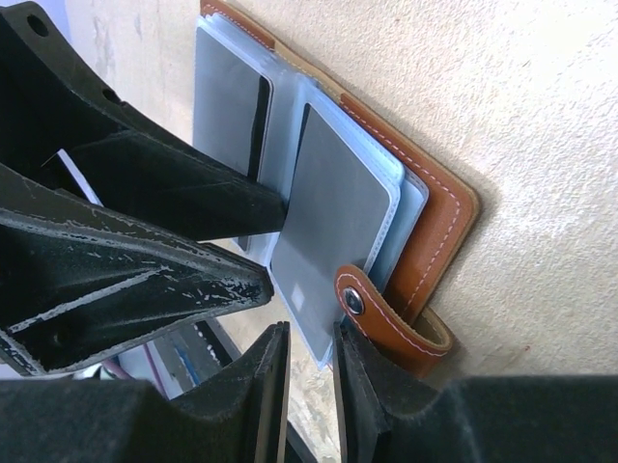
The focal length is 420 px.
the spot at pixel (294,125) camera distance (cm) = 15.1
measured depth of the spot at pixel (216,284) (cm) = 13.8
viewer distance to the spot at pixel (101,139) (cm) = 15.9
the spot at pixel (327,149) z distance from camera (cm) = 13.8
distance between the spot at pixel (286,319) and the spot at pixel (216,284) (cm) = 8.0
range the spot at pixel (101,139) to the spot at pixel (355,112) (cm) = 9.7
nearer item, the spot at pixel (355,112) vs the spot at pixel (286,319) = spot at pixel (355,112)
